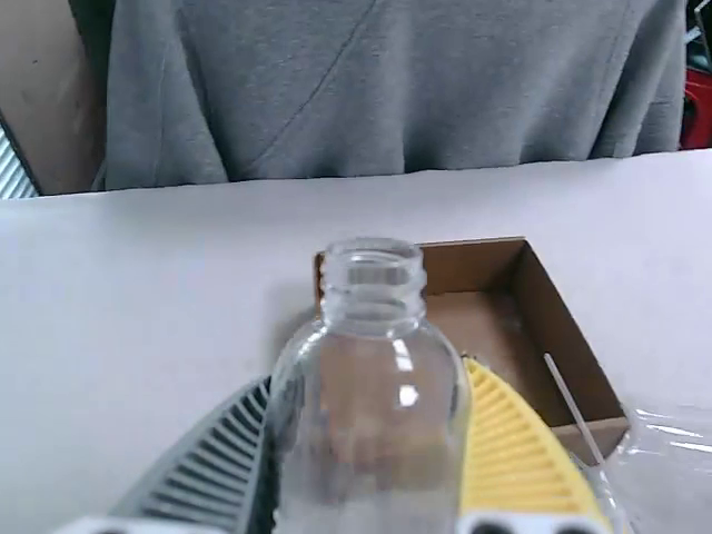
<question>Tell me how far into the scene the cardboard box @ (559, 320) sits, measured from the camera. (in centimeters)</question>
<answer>The cardboard box @ (559, 320) sits about 32 cm away.</answer>
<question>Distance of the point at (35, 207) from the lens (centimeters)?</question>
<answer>46 cm or so.</answer>
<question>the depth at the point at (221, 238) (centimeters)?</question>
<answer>43 cm, roughly.</answer>
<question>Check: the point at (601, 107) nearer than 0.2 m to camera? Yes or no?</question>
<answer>no</answer>
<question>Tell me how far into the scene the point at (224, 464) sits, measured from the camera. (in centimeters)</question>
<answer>I'd say 9 cm.</answer>
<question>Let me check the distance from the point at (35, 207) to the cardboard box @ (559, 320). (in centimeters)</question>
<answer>Somewhere around 46 cm.</answer>
